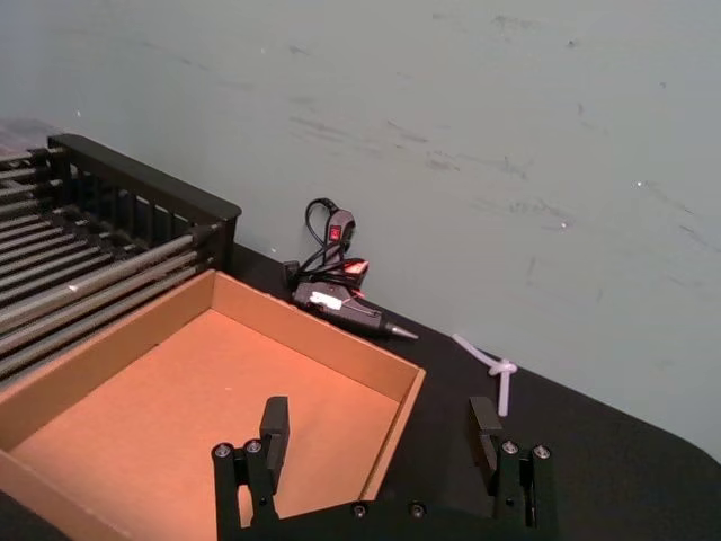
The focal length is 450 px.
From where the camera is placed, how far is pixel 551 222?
38.2 cm

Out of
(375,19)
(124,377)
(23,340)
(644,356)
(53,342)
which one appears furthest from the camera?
(644,356)

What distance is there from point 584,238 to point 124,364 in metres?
0.379

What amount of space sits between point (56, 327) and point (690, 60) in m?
0.459

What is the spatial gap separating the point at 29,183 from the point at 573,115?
0.492 metres

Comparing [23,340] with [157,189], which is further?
[157,189]

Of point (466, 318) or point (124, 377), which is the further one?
point (466, 318)

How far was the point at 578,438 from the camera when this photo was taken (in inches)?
15.04

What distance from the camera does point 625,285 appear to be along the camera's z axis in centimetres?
38.1

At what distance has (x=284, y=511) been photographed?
0.860ft

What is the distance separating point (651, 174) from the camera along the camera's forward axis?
1.116 feet

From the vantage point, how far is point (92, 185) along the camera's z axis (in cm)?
43.4

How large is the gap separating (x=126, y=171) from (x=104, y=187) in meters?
0.046

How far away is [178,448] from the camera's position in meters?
0.278

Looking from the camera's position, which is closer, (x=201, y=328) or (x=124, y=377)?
(x=124, y=377)

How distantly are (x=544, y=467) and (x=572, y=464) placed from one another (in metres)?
0.247

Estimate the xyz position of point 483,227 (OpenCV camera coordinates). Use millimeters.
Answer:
(110, -46, 404)

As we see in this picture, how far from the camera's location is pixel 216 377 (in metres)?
0.336

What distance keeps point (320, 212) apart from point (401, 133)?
118 mm

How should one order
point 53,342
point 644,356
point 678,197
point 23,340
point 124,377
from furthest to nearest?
point 644,356 > point 678,197 > point 124,377 > point 53,342 > point 23,340

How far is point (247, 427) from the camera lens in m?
0.305

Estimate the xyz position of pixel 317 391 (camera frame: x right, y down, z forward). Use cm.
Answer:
(-3.7, 9.0, 35.0)

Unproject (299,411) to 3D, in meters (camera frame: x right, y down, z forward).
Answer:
(-0.048, 0.100, 0.329)
